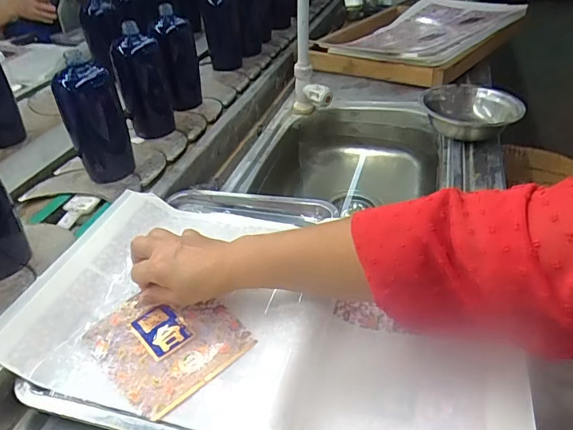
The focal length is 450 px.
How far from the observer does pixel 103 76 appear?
2.165 ft

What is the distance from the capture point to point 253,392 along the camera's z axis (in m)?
0.395

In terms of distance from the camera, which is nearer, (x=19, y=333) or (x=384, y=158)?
(x=19, y=333)

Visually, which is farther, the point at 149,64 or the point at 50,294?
the point at 149,64

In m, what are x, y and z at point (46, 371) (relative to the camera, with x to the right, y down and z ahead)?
(-0.231, 0.151, 0.434)

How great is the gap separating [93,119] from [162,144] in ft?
0.497

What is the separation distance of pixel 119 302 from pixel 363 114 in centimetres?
62.8

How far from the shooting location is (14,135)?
33.53 inches

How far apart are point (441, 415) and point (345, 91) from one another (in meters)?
0.744

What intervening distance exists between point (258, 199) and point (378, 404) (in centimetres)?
32.3

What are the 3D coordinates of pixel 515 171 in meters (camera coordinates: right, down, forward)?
(0.583, -0.111, 1.149)

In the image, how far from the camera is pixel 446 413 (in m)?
0.374

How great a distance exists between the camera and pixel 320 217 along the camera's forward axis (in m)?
0.590

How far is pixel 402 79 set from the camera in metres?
1.010

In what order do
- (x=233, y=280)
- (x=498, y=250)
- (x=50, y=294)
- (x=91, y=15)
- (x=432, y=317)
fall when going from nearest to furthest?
(x=498, y=250) < (x=432, y=317) < (x=233, y=280) < (x=50, y=294) < (x=91, y=15)

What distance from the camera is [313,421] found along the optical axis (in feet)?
1.223

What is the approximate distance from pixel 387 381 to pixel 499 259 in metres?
0.171

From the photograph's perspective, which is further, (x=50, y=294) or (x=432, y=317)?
(x=50, y=294)

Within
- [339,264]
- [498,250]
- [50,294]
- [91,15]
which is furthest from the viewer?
[91,15]

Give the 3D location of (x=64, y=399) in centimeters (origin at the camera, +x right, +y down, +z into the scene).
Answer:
(-20.2, 16.7, 41.1)

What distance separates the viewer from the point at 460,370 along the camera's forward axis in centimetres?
40.9

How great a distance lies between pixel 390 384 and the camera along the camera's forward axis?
40.6 cm

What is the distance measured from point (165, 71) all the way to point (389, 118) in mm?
448
